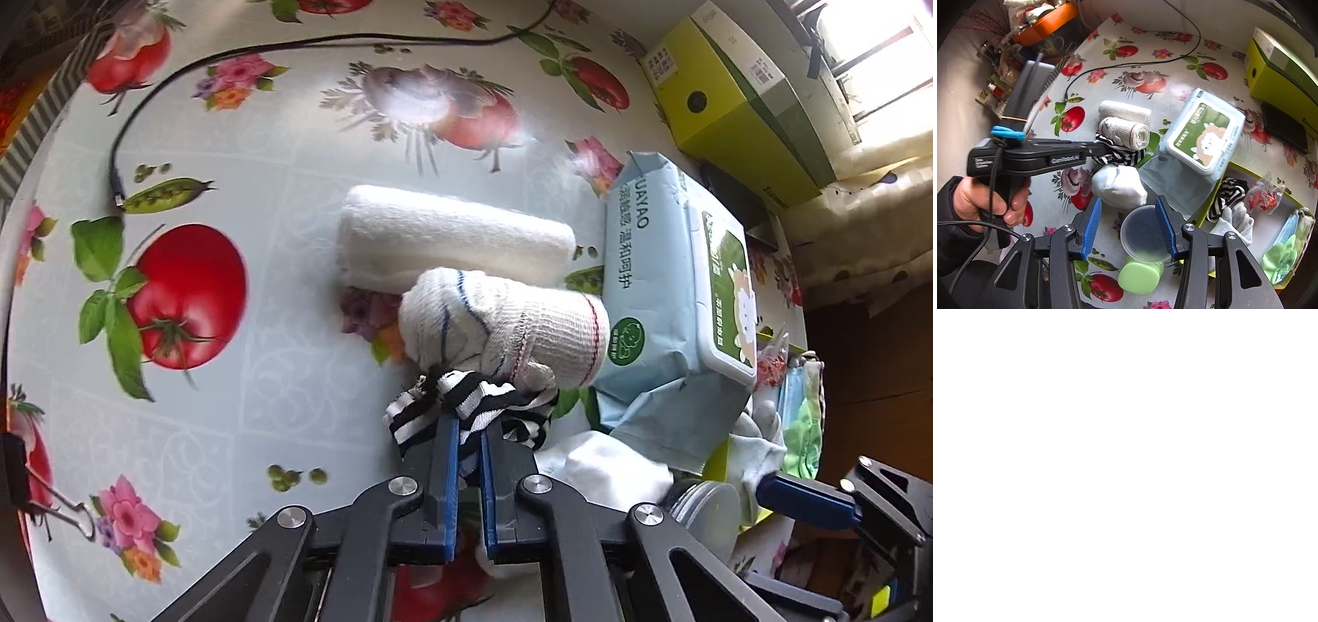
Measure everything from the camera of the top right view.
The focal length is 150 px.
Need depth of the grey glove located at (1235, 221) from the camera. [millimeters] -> 134mm.
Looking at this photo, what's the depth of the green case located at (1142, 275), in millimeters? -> 132mm.
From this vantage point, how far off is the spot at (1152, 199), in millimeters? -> 211mm.
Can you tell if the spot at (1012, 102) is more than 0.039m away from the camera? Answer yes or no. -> Yes.
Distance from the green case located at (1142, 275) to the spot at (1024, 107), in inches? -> 8.4in.
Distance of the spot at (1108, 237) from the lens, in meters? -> 0.215m.
